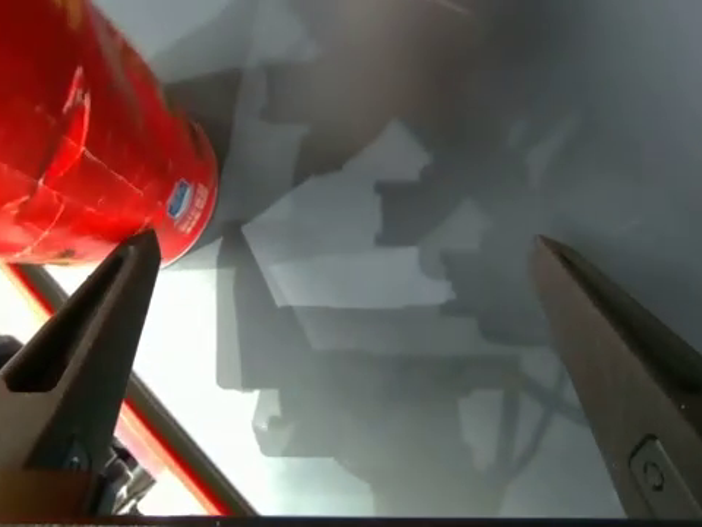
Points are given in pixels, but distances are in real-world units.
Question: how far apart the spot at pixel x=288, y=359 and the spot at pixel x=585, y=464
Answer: approx 0.120 m

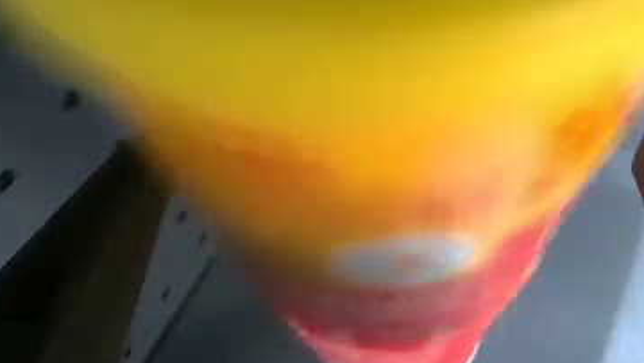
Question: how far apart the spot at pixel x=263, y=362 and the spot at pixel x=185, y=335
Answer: approx 0.034 m

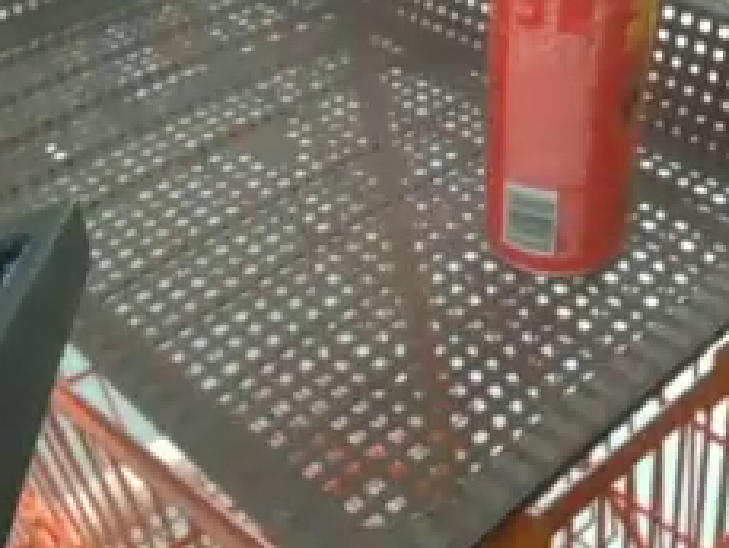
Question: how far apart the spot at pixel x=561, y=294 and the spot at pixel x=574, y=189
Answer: approx 0.054 m

